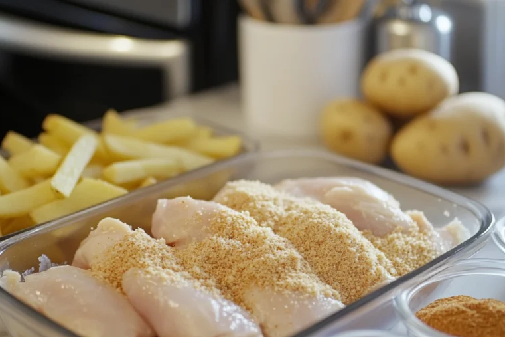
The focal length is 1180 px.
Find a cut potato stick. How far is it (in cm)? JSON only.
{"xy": [154, 152], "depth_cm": 96.1}
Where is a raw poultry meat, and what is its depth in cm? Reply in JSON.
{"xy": [381, 219], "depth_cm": 84.9}
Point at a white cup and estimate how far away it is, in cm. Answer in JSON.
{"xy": [296, 74], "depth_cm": 112.0}
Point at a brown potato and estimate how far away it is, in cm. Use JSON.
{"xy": [458, 139], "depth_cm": 99.1}
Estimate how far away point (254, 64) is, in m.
1.14
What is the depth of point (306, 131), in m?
1.14
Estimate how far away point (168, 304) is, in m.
0.75
